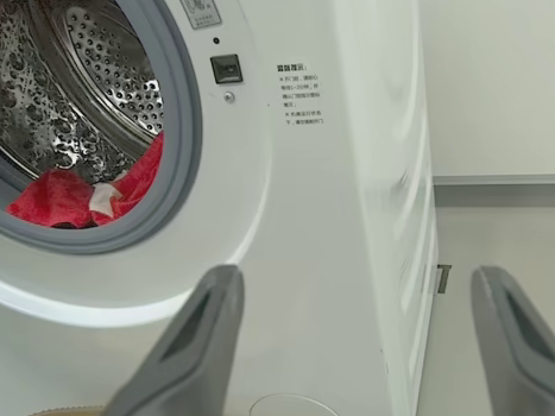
Input: quick q: the surface at (271, 319) farther from cam than the surface at (109, 348)? Write 1 for yes and 0 for no.
Output: 0
Input: If I'm looking through this camera, how far away is the surface at (176, 50)? Roughly is fine. Answer in a sentence.
Output: Measured from the camera, the surface at (176, 50) is 18 in away.
Input: How far does the surface at (301, 49) lie from the point of view of this shot? Roughly is fine. Answer in a sentence.
Output: The range from the camera to the surface at (301, 49) is 16 in.
Input: Which one is more in the foreground, the surface at (51, 104) or the surface at (88, 207)? Answer in a sentence.
Output: Of the surface at (51, 104) and the surface at (88, 207), the camera is closer to the surface at (88, 207).
Input: Camera-to-surface at (276, 382) range? Roughly is fine. Answer in a sentence.
Output: The picture puts the surface at (276, 382) at a depth of 23 in.
Input: Measure how far the surface at (176, 50) and the surface at (301, 49) are from each other. Roughly is fine. Answer in a sentence.
Output: The straight-line distance between the surface at (176, 50) and the surface at (301, 49) is 4 in.
Input: distance from the surface at (109, 348) to the surface at (271, 319)? Roughly is fine. Answer in a sentence.
Output: The actual distance between the surface at (109, 348) and the surface at (271, 319) is close to 8 in.
